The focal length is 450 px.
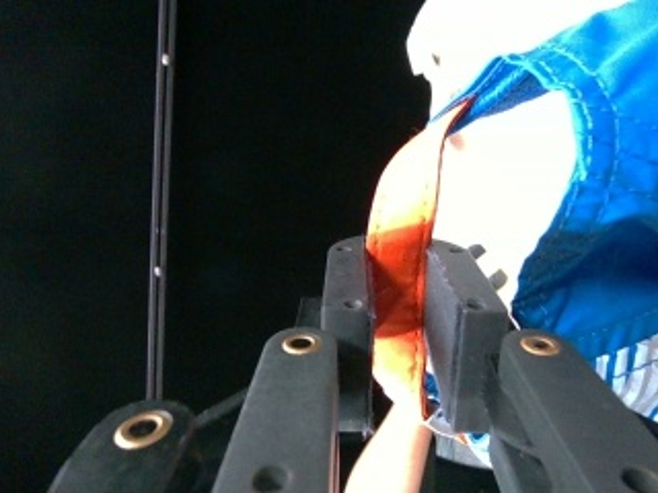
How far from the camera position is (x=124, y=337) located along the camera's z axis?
116.6cm

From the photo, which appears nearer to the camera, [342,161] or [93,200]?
[93,200]

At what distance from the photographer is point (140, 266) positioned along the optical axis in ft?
3.782

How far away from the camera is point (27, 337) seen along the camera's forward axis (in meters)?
1.097

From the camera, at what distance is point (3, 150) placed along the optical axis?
1026 millimetres

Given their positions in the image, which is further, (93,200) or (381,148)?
(381,148)

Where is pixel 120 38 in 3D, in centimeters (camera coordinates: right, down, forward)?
(-48.3, -48.6, 106.4)

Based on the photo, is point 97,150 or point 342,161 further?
point 342,161

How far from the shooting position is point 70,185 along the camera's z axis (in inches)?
42.46

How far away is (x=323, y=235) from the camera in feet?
4.256

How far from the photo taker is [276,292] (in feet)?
4.192

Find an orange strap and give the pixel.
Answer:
(399, 247)

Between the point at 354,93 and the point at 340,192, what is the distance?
281mm

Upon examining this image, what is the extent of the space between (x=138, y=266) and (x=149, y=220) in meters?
0.118

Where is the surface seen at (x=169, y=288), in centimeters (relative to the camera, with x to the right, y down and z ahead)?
(-41.0, 10.9, 118.2)

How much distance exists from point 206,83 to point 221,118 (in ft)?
0.294

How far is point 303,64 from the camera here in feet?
3.951

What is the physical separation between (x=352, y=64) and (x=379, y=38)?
116 mm
